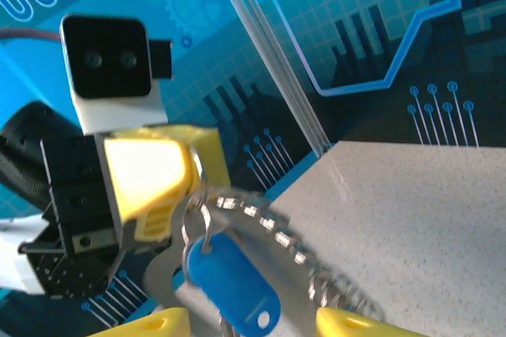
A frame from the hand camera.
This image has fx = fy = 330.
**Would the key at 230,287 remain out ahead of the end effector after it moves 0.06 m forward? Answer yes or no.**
no

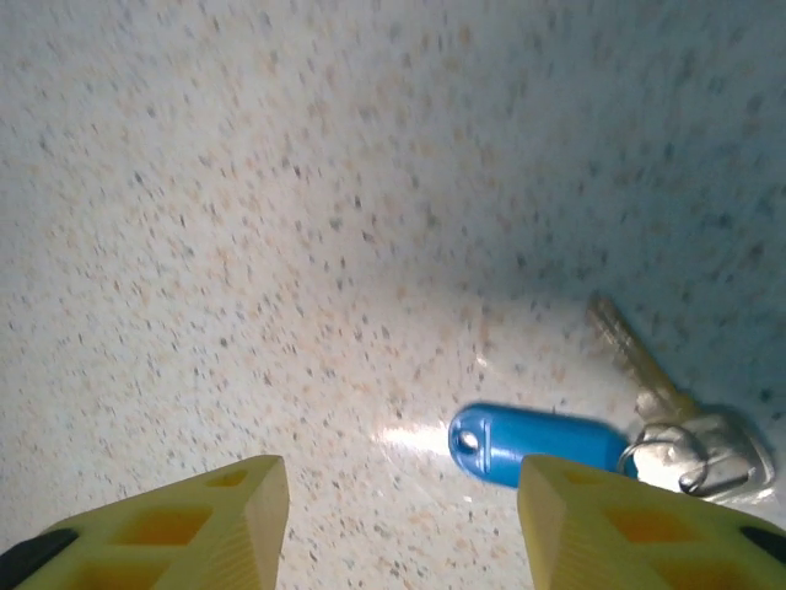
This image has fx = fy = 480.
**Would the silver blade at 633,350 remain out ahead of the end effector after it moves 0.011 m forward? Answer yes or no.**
yes

